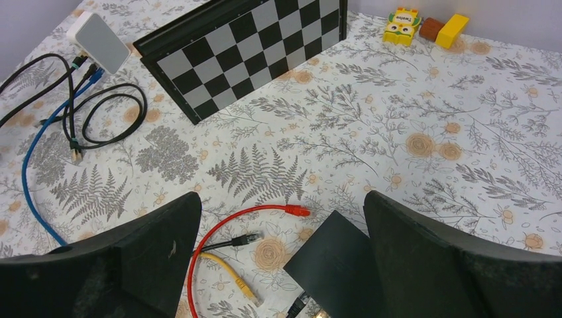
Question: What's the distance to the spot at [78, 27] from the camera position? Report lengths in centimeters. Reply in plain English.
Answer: From where the picture was taken, the spot at [78, 27] is about 49.6 cm away.

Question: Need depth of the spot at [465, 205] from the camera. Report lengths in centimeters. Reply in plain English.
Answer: In camera coordinates, the spot at [465, 205] has a depth of 37.1 cm.

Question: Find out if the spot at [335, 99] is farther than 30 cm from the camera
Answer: yes

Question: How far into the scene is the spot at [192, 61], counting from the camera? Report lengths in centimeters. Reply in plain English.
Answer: Looking through the camera, the spot at [192, 61] is about 39.8 cm away.

